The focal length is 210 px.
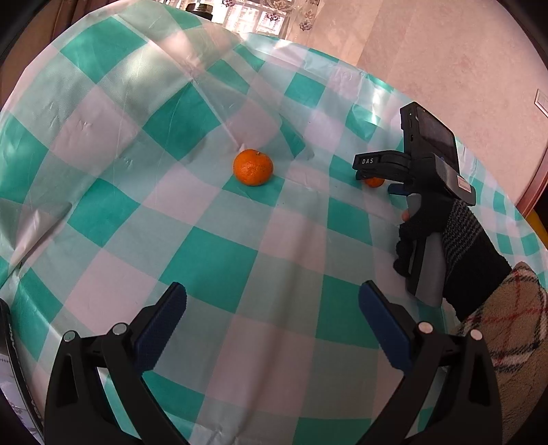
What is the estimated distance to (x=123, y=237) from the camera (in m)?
0.135

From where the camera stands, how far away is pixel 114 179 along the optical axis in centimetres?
14.3

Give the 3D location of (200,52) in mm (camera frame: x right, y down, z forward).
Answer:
(-76, -181, 157)

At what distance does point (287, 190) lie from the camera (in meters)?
0.234

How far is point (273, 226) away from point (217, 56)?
217 millimetres

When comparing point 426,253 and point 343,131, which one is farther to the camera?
point 343,131

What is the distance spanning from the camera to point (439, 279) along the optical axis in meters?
0.134

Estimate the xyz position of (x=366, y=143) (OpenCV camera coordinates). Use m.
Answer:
(0.165, -0.143, 0.326)

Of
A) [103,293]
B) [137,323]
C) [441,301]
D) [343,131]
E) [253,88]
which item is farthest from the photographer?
[343,131]

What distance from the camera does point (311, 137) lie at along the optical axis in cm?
31.0

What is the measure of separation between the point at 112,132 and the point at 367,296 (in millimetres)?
203

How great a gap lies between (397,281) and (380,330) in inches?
5.11

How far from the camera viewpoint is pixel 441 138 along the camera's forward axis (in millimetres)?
166

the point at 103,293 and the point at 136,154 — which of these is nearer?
the point at 103,293

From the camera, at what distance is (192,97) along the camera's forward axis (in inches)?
5.83

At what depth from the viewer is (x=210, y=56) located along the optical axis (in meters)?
0.175

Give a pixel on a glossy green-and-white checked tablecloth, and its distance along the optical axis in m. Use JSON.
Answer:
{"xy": [212, 260], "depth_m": 0.148}

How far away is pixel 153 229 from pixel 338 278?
0.157 m
